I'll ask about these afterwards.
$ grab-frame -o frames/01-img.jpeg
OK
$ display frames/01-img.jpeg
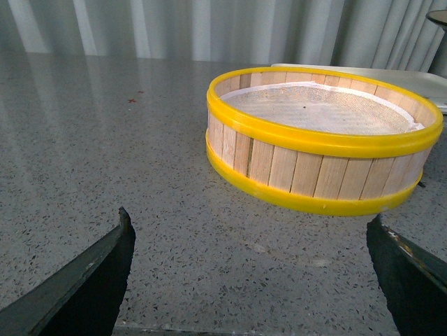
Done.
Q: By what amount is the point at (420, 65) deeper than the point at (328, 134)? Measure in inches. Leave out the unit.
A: 20
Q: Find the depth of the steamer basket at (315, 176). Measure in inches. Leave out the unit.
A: 8
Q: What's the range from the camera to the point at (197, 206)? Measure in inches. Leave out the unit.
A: 9
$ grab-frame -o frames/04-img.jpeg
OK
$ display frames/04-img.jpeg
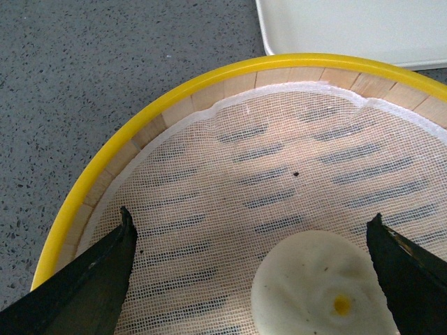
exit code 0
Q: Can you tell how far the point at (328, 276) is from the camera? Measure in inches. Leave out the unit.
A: 4
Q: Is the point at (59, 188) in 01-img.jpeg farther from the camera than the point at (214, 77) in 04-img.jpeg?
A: yes
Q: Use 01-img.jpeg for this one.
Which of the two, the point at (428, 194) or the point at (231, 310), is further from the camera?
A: point at (428, 194)
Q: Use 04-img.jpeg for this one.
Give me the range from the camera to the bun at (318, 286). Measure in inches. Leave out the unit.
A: 4
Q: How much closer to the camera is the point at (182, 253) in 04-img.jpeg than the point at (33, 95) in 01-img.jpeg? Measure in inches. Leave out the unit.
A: 12
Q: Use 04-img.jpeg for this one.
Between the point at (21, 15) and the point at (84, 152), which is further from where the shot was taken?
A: point at (21, 15)
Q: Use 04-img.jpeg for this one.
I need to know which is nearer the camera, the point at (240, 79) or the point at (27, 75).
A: point at (240, 79)
